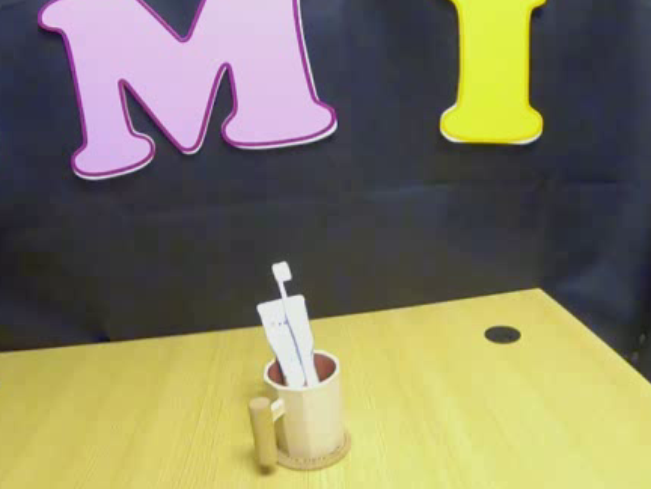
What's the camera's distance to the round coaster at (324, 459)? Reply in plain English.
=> The camera is 459 mm from the round coaster at (324, 459).
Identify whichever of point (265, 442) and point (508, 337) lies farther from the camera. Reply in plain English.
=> That would be point (508, 337).
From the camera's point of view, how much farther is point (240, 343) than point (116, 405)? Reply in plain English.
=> Something like 163 mm.
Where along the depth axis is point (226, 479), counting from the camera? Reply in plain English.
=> 434 mm or so.
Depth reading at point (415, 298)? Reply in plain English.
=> The depth is 791 mm.
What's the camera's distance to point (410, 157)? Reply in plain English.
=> It's about 686 mm away.
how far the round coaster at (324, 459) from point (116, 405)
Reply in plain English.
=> I'd say 311 mm.
